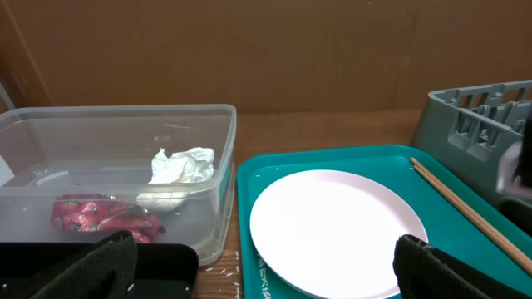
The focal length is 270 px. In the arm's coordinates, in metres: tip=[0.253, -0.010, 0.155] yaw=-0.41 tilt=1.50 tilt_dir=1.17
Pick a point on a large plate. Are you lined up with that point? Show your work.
Large plate: at (332, 224)
Spot straight below the gripper: below the image
Offset right in the image ≈ 0.077 m
Offset up in the image ≈ 0.163 m
Image right, in the arm's axes = (cos(yaw), sin(yaw)) = (cos(-0.41), sin(-0.41)) = (0.917, -0.399)
Image up, in the arm's axes = (-sin(yaw), cos(yaw)) = (0.399, 0.917)
Move = offset right × image right + offset up × image up = 0.077 × (0.917, -0.399) + 0.163 × (0.399, 0.917) = (0.136, 0.119) m
Goal = tip + move = (0.253, -0.010) + (0.136, 0.119) = (0.389, 0.109) m
Length of the move = √(0.136² + 0.119²) = 0.181 m
Lined up (within 0.02 m)? 0.181 ≥ 0.02, so no
